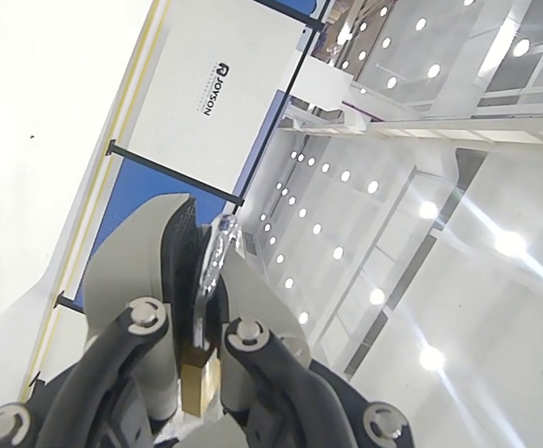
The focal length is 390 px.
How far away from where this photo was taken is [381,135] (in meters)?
11.44

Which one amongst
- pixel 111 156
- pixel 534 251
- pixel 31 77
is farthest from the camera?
pixel 534 251

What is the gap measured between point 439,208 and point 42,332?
8877 millimetres

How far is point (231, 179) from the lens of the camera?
10.628ft

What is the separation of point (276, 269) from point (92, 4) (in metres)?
12.37

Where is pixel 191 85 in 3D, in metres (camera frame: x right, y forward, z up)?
(-0.622, 3.012, 1.090)

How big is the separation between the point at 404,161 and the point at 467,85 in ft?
7.18

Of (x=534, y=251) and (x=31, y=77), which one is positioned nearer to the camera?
(x=31, y=77)

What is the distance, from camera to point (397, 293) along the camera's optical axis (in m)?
9.74

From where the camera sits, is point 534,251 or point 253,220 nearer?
point 534,251

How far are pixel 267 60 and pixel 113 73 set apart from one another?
270.0cm

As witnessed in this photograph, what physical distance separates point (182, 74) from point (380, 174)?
887.5 centimetres

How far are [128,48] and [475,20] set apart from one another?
11.80 metres

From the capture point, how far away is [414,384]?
8478 mm

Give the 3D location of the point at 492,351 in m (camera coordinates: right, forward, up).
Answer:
(4.044, 7.591, -2.353)

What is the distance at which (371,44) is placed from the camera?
12748 mm

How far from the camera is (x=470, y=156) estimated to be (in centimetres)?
963.3

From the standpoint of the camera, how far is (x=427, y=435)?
7869 millimetres

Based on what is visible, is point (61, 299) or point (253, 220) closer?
point (61, 299)

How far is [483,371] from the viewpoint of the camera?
7.59m

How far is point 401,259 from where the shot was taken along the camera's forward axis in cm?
984.0

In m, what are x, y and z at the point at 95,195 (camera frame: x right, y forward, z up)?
(-1.539, 3.224, 0.255)

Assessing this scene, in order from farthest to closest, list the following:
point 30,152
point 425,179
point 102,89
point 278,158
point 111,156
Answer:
1. point 278,158
2. point 425,179
3. point 111,156
4. point 102,89
5. point 30,152
